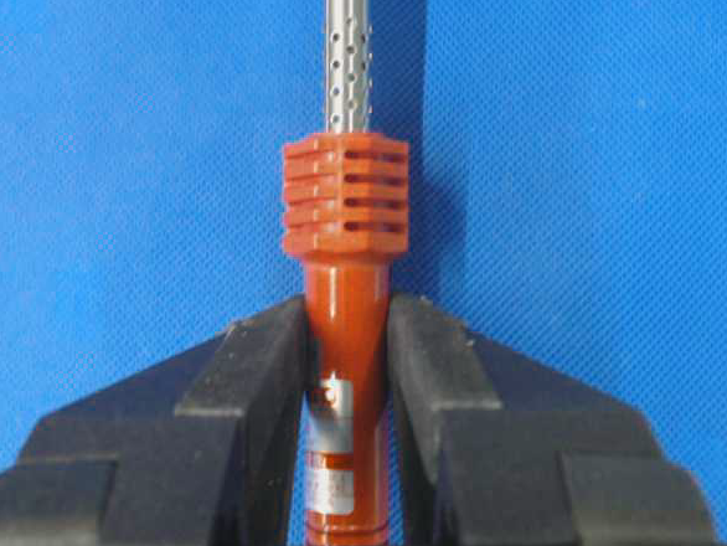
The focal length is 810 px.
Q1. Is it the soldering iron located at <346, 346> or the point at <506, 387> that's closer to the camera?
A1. the point at <506, 387>

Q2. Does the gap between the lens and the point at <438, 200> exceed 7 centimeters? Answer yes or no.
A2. yes

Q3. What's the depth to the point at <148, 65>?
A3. roughly 15.1 centimeters

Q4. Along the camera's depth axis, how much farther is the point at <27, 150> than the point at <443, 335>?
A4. roughly 3.6 centimeters

